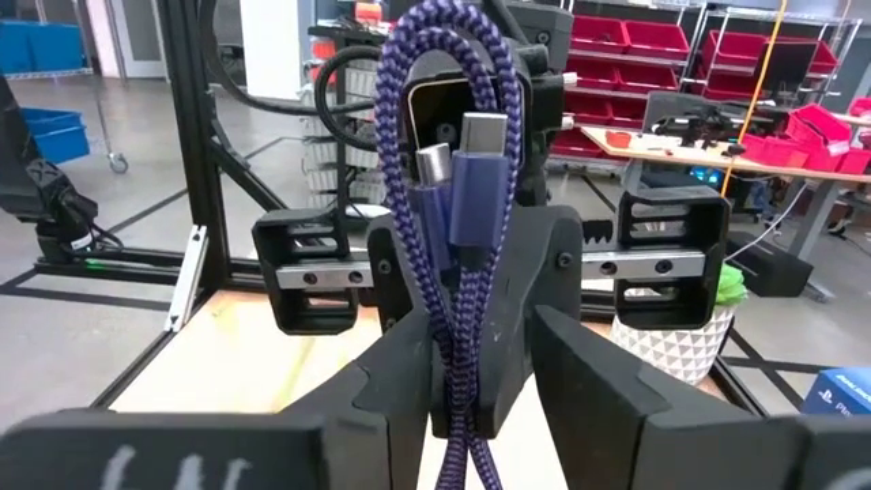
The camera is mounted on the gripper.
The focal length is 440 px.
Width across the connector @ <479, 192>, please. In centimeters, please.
1 cm
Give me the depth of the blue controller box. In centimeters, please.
31 cm
